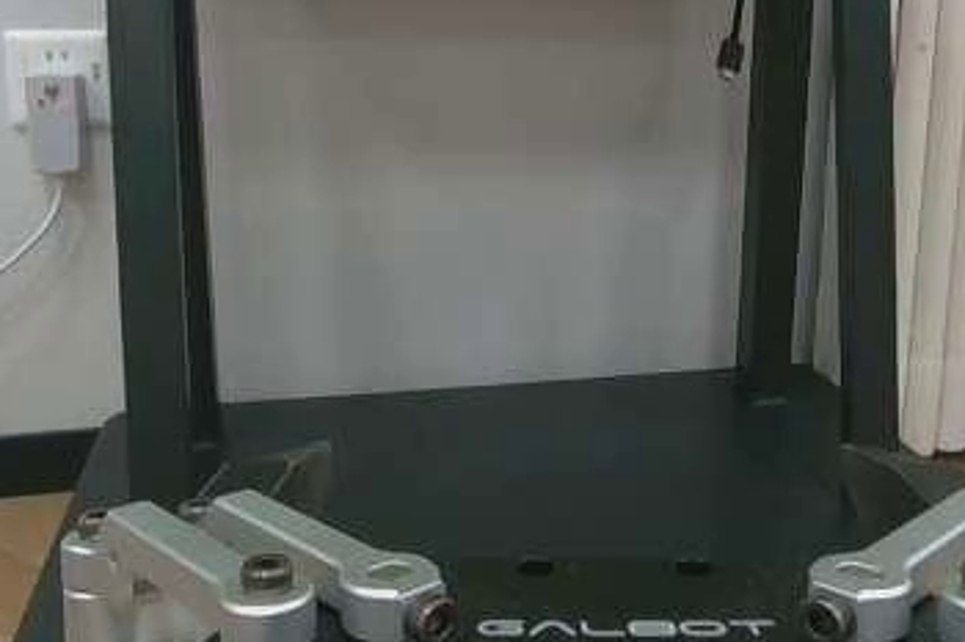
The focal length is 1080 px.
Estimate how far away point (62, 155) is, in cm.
92.1
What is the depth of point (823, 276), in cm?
108.2
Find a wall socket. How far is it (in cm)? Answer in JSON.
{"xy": [31, 50], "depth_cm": 92.2}
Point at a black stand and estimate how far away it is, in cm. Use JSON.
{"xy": [698, 431], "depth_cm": 97.1}
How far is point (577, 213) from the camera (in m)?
1.09
